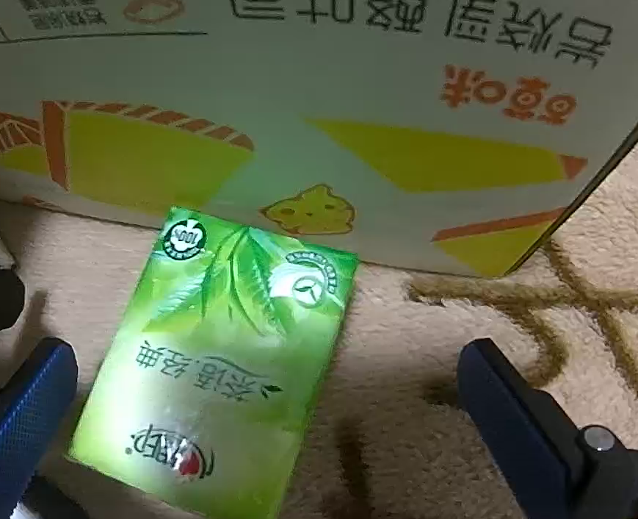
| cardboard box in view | yep |
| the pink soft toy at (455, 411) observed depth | no pink soft toy in this image |
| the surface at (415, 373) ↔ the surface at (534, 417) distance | 4.9 centimetres |
